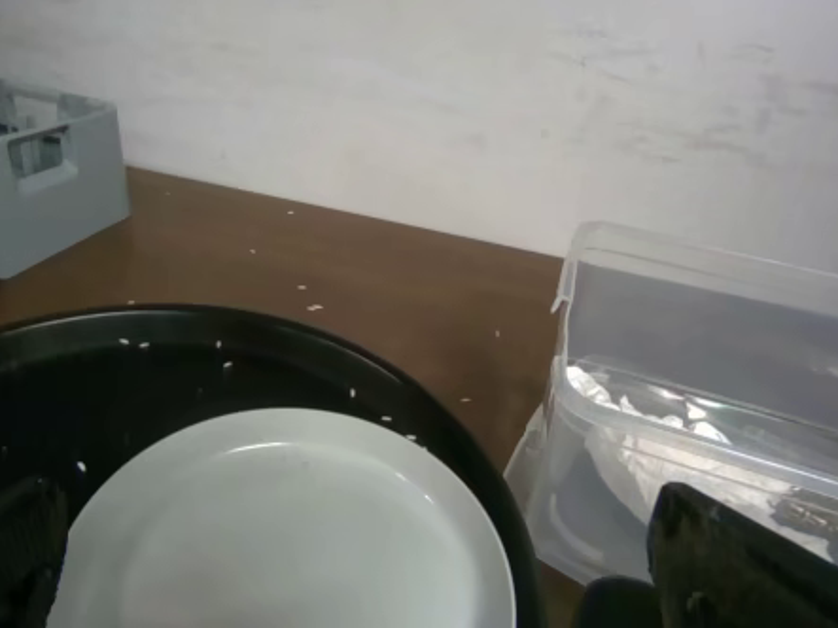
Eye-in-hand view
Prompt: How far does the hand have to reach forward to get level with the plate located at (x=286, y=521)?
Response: 14.6 cm more.

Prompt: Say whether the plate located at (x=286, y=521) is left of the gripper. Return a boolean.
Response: true

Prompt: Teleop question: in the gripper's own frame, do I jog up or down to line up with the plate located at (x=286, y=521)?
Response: The gripper should go down.

